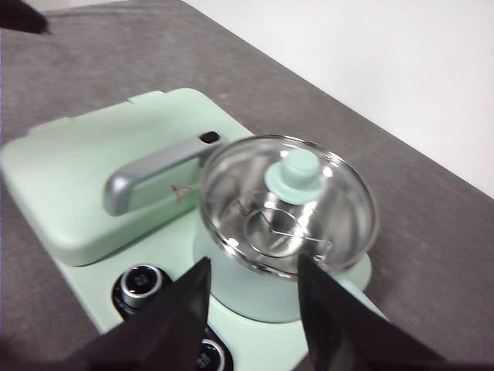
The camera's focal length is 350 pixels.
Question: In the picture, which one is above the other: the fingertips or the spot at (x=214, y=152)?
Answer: The spot at (x=214, y=152) appears above the fingertips in the picture.

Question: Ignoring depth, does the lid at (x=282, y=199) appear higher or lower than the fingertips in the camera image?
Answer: The lid at (x=282, y=199) is higher in the camera image.

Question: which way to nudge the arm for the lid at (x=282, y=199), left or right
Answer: Looks like right.

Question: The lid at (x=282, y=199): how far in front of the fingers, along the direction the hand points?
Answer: 0.152 metres along the approach axis.

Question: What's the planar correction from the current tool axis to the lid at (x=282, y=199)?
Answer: The gripper should go 0.023 metres to the right and 0.040 metres down.

